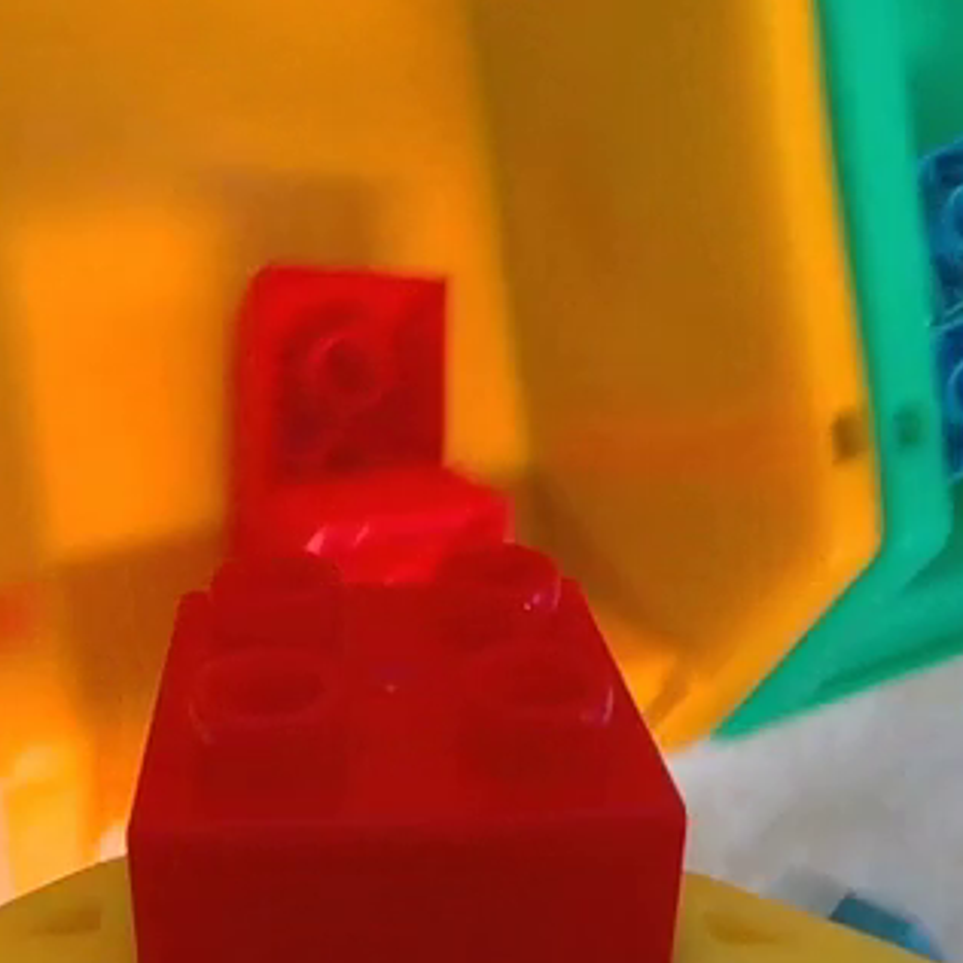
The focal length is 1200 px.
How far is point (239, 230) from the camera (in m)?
0.21
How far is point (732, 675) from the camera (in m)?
0.19
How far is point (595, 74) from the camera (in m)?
0.19
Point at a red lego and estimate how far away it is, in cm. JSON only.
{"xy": [406, 833], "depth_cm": 6.3}
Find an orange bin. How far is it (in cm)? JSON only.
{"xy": [47, 41], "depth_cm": 19.2}
